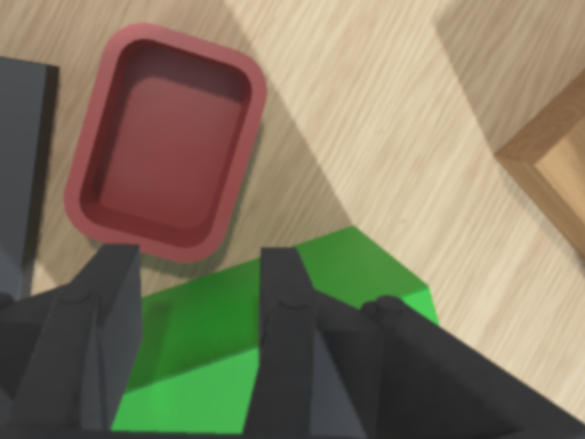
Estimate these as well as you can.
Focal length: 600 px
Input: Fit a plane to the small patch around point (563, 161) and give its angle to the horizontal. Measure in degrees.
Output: 0
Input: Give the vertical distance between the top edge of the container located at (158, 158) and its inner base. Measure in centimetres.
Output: 2.7
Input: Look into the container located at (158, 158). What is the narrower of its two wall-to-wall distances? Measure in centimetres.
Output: 4.3
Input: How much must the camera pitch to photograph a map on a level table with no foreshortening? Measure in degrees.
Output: 16
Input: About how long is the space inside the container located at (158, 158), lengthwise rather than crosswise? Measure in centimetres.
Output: 6.0
